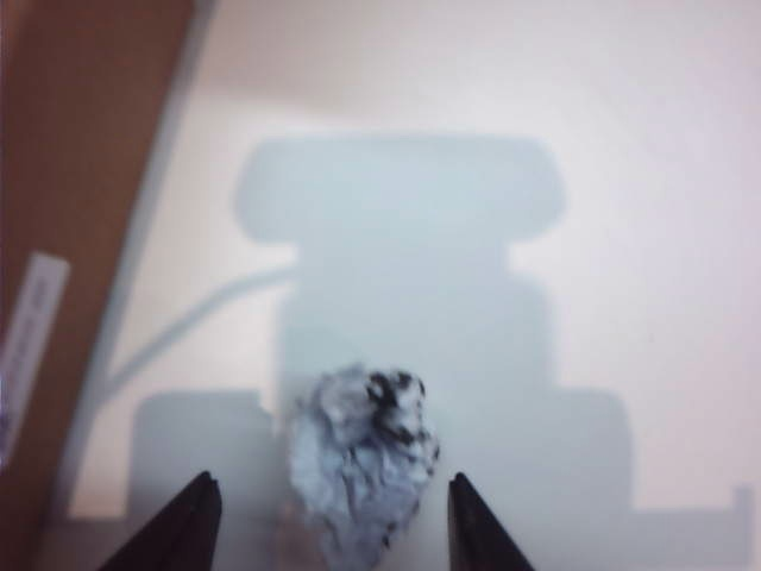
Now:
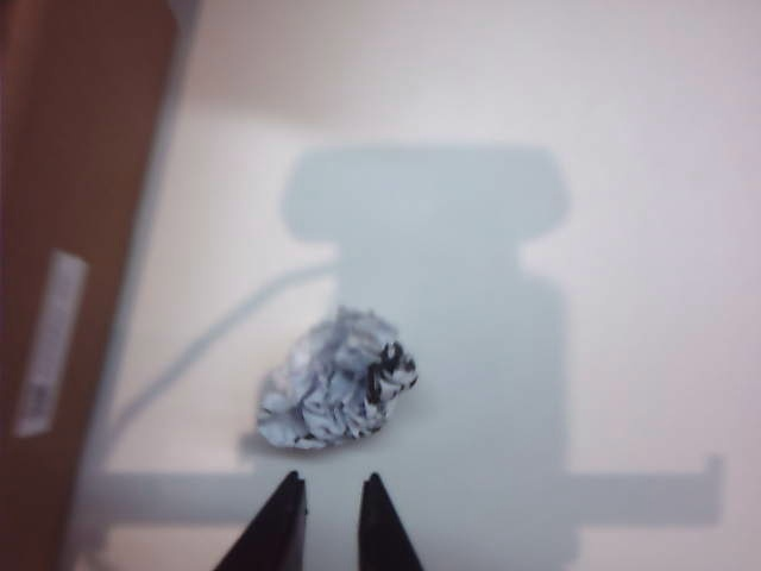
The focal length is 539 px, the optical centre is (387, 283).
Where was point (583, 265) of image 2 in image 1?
[657, 286]
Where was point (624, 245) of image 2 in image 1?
[704, 263]
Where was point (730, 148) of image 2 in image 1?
out of view
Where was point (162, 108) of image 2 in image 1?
[173, 91]
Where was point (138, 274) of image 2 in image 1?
[141, 285]
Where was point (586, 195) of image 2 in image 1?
[662, 205]
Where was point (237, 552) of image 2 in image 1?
on the gripper
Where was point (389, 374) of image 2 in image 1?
moved
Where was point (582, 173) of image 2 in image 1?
[657, 179]
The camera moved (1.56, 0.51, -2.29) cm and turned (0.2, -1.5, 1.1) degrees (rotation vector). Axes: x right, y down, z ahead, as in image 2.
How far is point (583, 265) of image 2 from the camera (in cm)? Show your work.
Match in image 1: (657, 286)
Lens distortion: small
Without the rotation = (657, 286) rotated by (-0.2, 1.5, -1.1) degrees = (675, 283)
Disparity in x = 675 - 583 = 92 px
Pixels from centre = 675 - 387 = 288 px
Depth = (focal length * move right - pixels from centre * move ahead) / disparity = (539 * 1.56 - 288 * (-2.29)) / 92 = (840.84 - (-659.52)) / 92 = 1500.36 / 92 = 16.3 cm
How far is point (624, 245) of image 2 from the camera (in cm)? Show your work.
Match in image 1: (704, 263)
Lens distortion: small
Without the rotation = (704, 263) rotated by (-0.2, 1.5, -1.1) degrees = (723, 258)
Disparity in x = 723 - 624 = 99 px
Pixels from centre = 723 - 387 = 336 px
Depth = (focal length * move right - pixels from centre * move ahead) / disparity = (539 * 1.56 - 336 * (-2.29)) / 99 = (840.84 - (-769.44)) / 99 = 1610.28 / 99 = 16.3 cm
